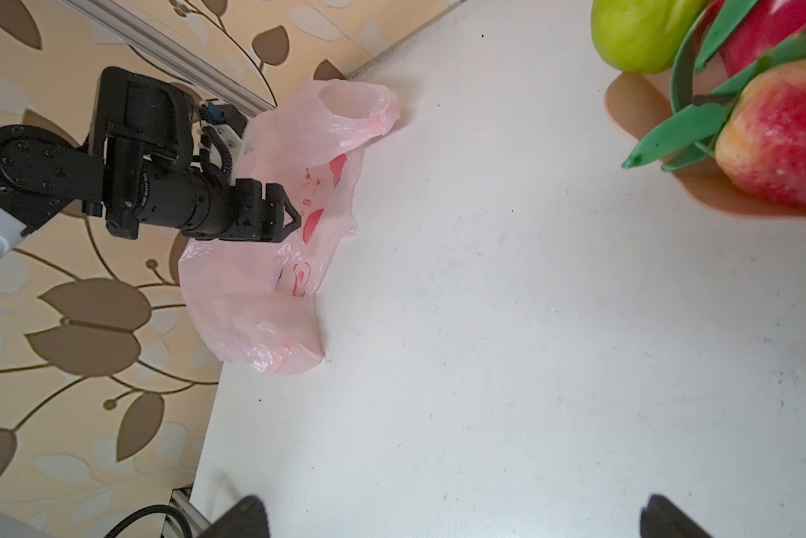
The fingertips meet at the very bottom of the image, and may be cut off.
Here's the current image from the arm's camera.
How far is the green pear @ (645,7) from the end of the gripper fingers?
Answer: About 24.8 cm
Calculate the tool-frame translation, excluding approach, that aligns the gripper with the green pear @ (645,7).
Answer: Right 10.4 cm and up 13.1 cm
